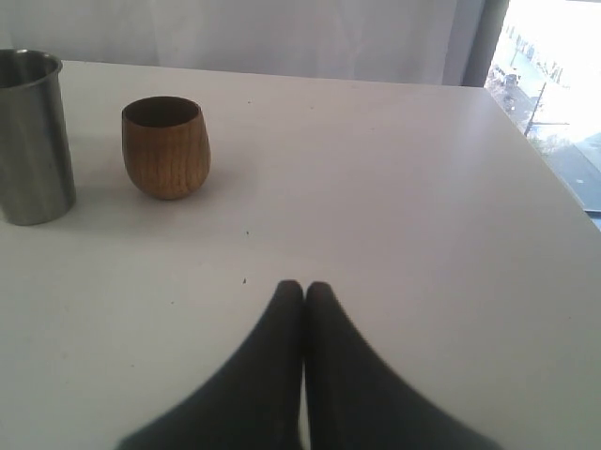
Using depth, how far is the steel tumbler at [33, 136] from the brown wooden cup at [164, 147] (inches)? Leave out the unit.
4.0
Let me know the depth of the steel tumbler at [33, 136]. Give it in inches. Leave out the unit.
14.2
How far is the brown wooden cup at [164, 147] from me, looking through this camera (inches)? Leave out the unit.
16.4
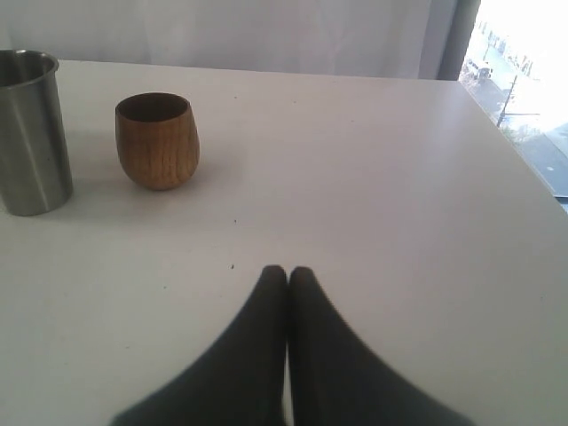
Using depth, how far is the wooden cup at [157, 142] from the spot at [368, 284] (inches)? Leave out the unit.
9.2
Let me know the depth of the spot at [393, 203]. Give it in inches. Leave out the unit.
18.0
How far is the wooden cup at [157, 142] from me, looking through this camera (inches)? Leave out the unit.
16.5
